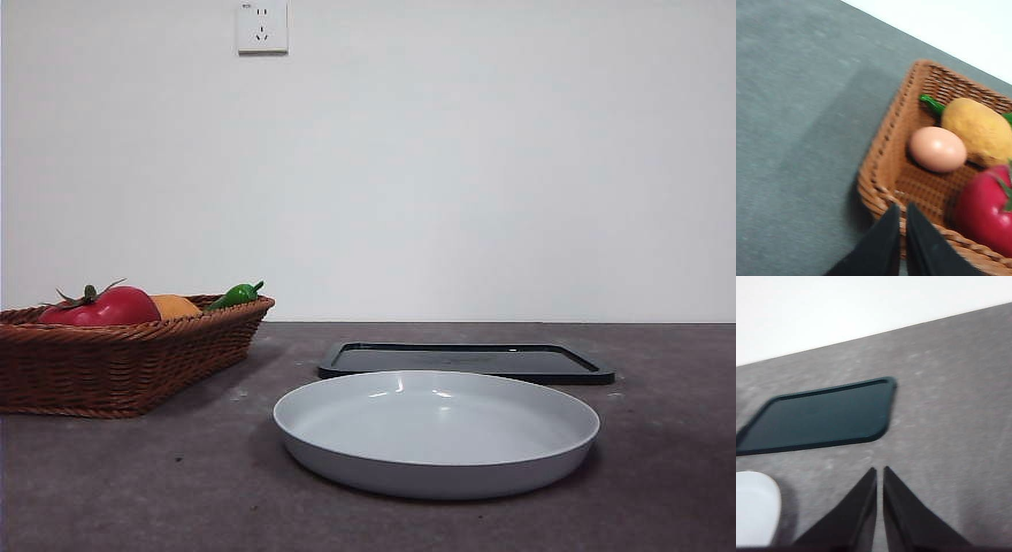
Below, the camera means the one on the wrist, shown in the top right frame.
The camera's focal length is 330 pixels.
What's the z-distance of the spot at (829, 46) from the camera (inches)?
approximately 19.6 in

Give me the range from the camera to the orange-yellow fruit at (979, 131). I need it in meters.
approximately 0.337 m

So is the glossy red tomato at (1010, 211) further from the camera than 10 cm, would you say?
yes

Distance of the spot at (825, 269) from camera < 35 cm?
yes

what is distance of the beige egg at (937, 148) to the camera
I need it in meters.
approximately 0.307 m

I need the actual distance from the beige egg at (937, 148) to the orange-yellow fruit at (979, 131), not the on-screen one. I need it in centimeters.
approximately 6.1 cm

